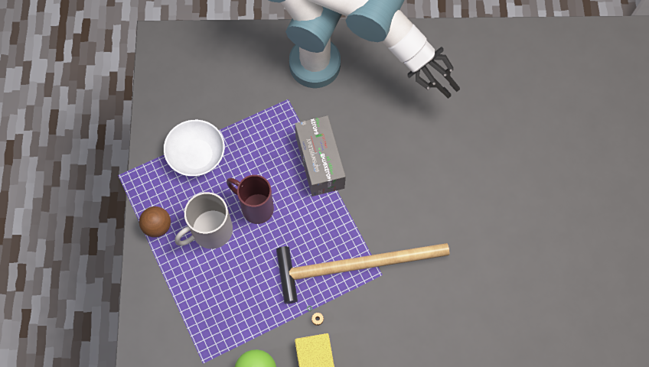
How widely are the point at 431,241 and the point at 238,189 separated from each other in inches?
15.90

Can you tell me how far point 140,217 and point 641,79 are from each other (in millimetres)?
1102

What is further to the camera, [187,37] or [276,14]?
[276,14]

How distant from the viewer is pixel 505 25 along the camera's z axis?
190.7 cm

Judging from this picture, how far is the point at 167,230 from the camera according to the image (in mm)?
1706

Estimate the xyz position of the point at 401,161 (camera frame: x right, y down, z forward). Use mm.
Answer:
(160, -45, 1795)

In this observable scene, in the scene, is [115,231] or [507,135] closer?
[507,135]

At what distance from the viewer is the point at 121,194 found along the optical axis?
2681 mm

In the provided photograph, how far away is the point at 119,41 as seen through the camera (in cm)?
286.1

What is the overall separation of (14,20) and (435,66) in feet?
5.810

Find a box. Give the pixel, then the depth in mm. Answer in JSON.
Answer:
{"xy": [320, 156], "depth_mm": 1719}

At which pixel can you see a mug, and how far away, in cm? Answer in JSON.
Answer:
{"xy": [207, 219], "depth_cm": 174.4}

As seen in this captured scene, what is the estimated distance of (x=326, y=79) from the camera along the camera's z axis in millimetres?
1822

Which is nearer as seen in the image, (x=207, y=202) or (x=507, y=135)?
(x=207, y=202)

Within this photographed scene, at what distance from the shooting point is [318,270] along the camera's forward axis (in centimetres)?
168.9

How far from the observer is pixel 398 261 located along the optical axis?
1.702 metres

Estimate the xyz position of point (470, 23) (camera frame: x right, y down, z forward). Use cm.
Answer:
(32.3, -35.5, 190.8)

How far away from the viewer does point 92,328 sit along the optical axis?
2.540 meters

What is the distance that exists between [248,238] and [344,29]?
51.7 centimetres
